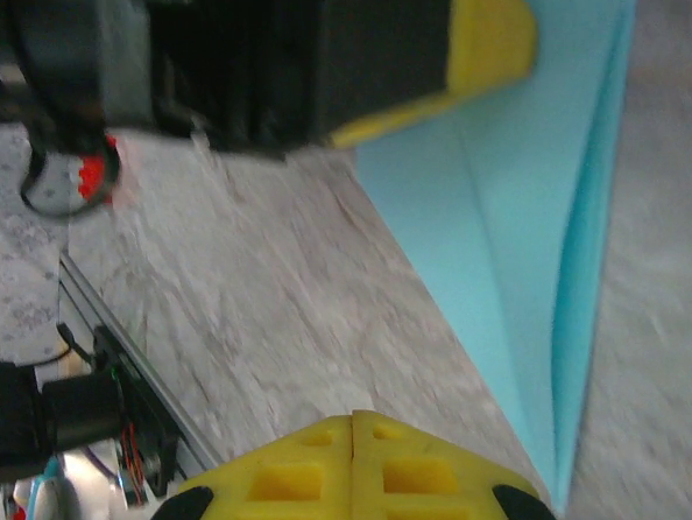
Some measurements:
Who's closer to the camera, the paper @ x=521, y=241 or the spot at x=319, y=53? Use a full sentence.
Comparing how far the paper @ x=521, y=241 and the spot at x=319, y=53 are from the camera, the nearer is the spot at x=319, y=53.
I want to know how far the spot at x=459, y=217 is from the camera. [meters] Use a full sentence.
The camera is separated from the spot at x=459, y=217 by 0.153 m.
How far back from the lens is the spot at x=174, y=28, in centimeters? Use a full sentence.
From the viewpoint of this photo, the spot at x=174, y=28 is 9.1 cm away.
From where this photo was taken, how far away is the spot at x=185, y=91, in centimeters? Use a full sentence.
The depth of the spot at x=185, y=91 is 9.6 cm.
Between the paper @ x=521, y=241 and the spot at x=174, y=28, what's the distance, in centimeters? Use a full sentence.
From the paper @ x=521, y=241 to the spot at x=174, y=28 it is 10.7 cm.
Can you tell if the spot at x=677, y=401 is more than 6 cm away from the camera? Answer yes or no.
Yes
